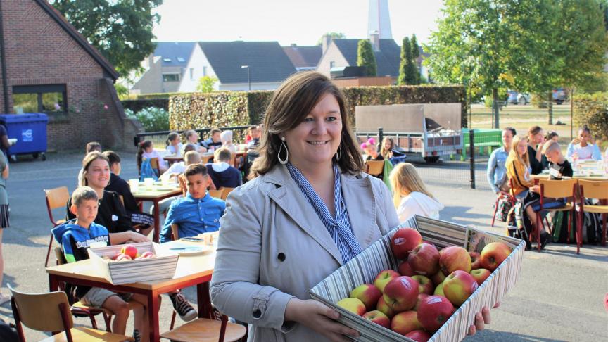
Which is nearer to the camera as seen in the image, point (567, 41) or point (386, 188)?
point (386, 188)

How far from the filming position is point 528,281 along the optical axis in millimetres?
7551

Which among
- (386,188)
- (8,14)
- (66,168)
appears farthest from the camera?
(8,14)

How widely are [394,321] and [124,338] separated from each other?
3.08m

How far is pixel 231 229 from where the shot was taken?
227 centimetres

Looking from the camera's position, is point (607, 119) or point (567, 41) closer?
point (607, 119)

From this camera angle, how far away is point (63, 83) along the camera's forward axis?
28.0m

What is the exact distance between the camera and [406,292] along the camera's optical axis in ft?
6.92

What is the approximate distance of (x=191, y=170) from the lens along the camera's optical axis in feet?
21.1

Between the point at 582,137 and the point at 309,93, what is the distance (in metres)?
12.4

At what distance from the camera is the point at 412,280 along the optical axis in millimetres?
2168

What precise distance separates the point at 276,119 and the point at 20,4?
27909 millimetres

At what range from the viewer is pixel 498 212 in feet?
36.7

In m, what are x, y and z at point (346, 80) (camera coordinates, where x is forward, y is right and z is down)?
(38.38, 2.55, -5.41)

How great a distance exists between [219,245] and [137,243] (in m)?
2.76

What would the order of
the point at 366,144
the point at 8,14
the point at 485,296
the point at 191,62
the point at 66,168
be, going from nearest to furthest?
the point at 485,296, the point at 366,144, the point at 66,168, the point at 8,14, the point at 191,62

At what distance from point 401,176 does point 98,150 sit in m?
5.79

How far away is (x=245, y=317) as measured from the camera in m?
2.21

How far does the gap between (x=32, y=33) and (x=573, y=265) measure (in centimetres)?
2506

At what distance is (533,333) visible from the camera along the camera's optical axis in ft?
19.3

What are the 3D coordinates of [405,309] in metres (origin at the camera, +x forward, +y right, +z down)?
(2.11, 0.33, 0.46)

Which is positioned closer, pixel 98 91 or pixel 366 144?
pixel 366 144

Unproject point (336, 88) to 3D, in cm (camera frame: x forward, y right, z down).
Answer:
(245, 12, -32)
